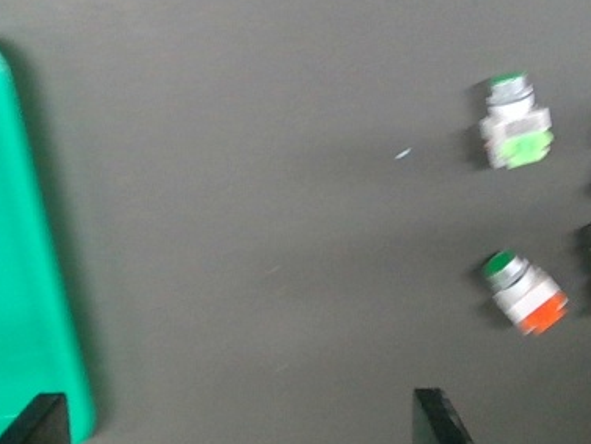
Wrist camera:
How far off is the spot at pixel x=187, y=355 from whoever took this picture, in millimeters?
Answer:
roughly 496 mm
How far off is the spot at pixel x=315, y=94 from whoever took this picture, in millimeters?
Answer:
roughly 439 mm
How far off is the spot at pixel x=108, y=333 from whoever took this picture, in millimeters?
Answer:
roughly 487 mm
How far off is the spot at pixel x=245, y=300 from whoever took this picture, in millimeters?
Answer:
roughly 485 mm
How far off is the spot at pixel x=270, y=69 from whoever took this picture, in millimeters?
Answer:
roughly 432 mm
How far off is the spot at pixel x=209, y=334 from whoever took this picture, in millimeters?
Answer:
roughly 492 mm
